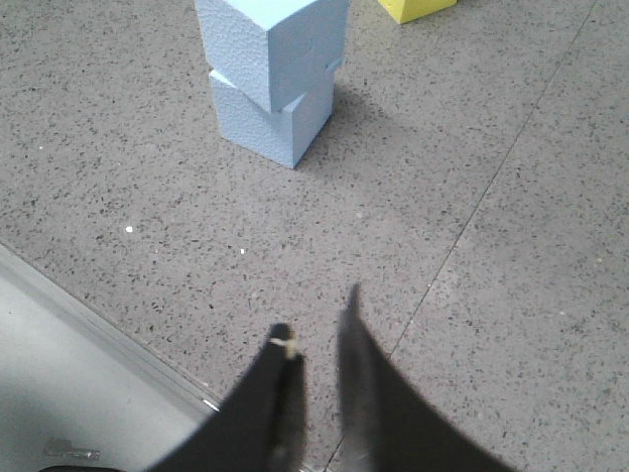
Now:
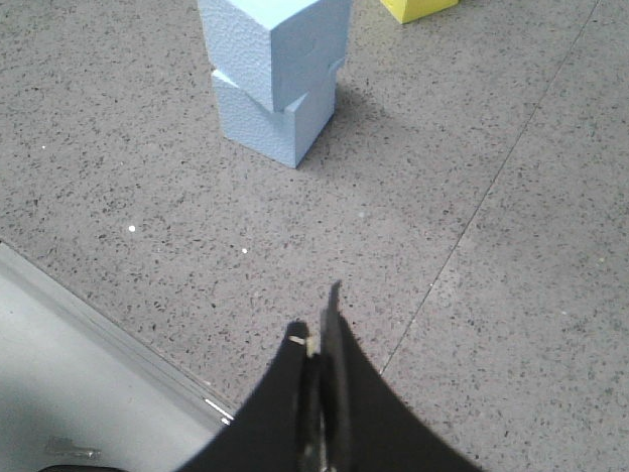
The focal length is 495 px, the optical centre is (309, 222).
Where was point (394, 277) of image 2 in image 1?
[392, 278]
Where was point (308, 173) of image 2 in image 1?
[307, 174]
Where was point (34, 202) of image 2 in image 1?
[31, 202]
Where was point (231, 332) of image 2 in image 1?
[229, 333]
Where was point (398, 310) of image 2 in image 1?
[396, 310]
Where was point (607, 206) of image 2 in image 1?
[605, 206]
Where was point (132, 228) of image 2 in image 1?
[130, 229]
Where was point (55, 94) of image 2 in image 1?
[53, 94]
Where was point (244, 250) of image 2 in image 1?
[242, 251]
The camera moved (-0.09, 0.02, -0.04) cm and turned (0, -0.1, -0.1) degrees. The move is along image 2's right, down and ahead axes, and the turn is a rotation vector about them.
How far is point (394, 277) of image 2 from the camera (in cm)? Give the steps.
Match in image 1: (392, 278)
Lens distortion: small
Without the rotation = (392, 278) rotated by (0, 0.1, 0.1) degrees = (393, 278)
Shift in x = 393 − 394 = -1 px, too small to triangulate
Depth ≈ 30.6 cm
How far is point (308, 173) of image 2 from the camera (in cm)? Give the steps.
Match in image 1: (307, 174)
Lens distortion: small
Without the rotation = (307, 174) rotated by (0, 0.1, 0.1) degrees = (308, 174)
Shift in y = 174 − 173 = 1 px, too small to triangulate
Depth ≈ 34.3 cm
